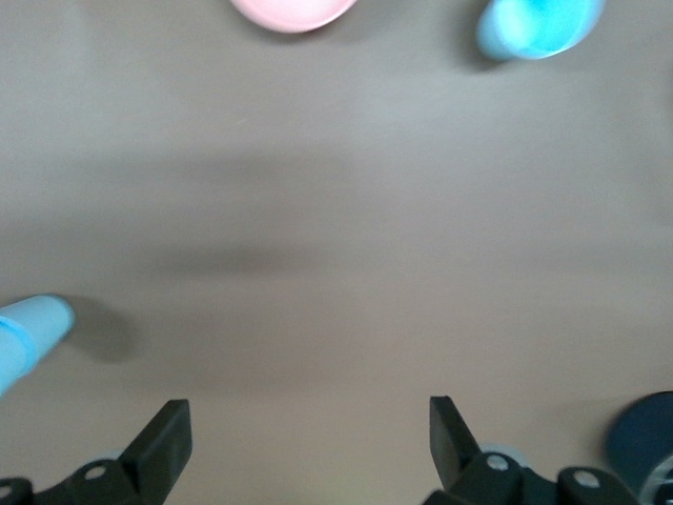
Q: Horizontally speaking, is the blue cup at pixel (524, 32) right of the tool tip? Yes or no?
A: Yes.
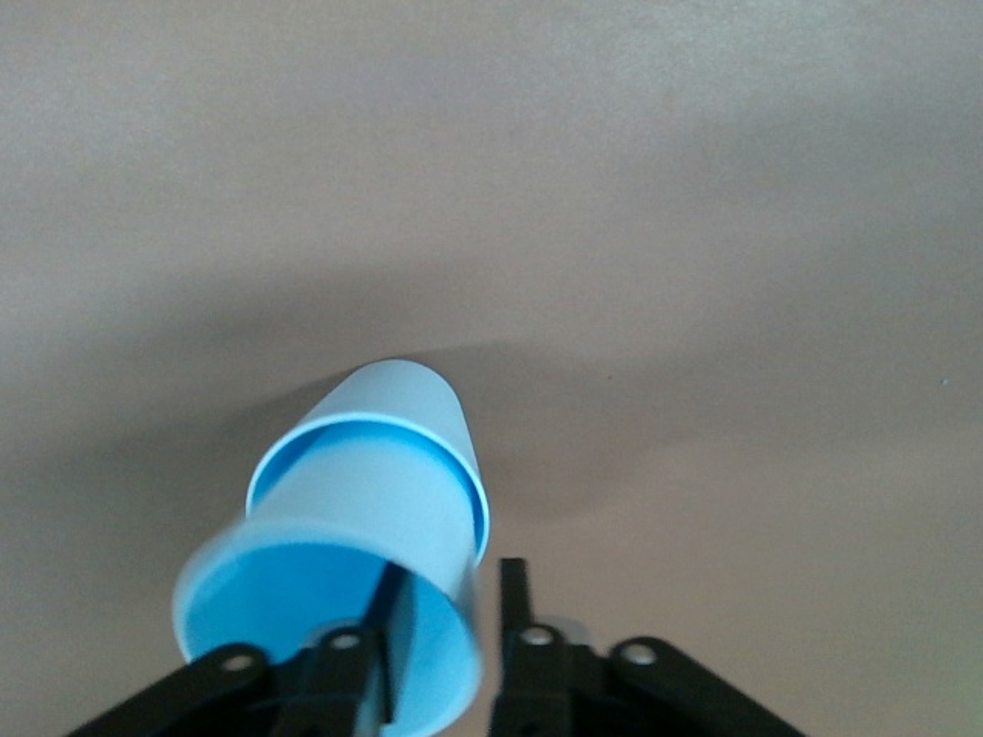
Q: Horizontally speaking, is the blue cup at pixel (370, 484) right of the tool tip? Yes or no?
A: No.
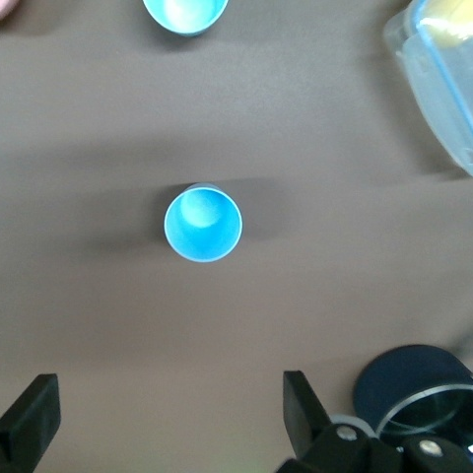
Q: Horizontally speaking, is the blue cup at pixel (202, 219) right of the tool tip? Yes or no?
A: Yes.
